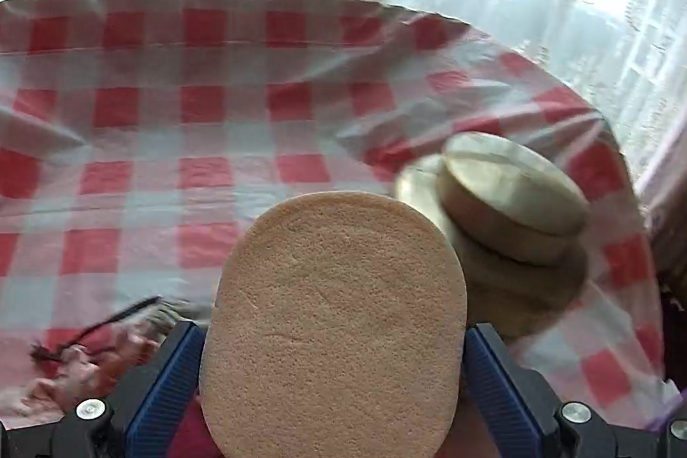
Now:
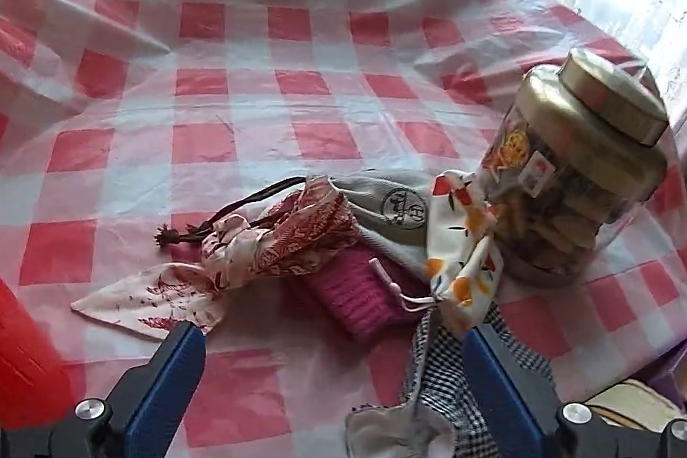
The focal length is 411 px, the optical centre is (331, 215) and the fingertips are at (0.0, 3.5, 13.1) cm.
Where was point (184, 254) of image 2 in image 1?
[53, 370]
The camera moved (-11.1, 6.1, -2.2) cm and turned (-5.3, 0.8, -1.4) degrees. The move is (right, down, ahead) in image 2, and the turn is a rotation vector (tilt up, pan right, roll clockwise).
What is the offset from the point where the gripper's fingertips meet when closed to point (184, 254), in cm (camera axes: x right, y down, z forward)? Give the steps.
In image 1: (53, 370)
Lens distortion: too large to triangulate
Depth by eye ≈ 26.6 cm
Right of the camera ≈ -9.9 cm
Down from the camera ≈ 2.6 cm
From the fingertips = (right, down, depth) - fingertips = (-9.9, 2.6, 26.6) - (0.0, 3.5, 13.1) = (-9.9, -0.9, 13.5) cm
Between the fingers? no
